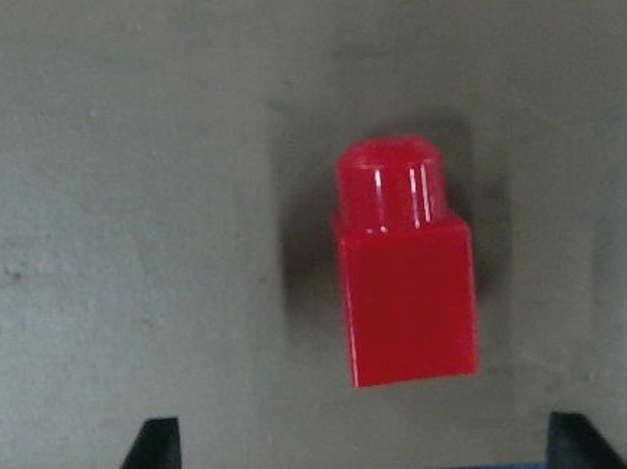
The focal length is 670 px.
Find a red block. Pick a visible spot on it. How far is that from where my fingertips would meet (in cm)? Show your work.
Where the fingertips would meet: pixel (360, 436), depth ≈ 16.0 cm
Red block: pixel (403, 243), depth ≈ 15.7 cm
Ahead = object depth − fingertip depth = 15.7 − 16.0 = -0.3 cm
Right of the fingertips ≈ 1.0 cm
Down from the fingertips ≈ -4.6 cm
Straight-line distance = √(ahead² + right² + down²) = √((-0.3)² + 1.0² + (-4.6)²) = 4.7 cm
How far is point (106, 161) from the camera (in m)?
0.181
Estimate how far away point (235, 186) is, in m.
0.184
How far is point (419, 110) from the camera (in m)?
0.183
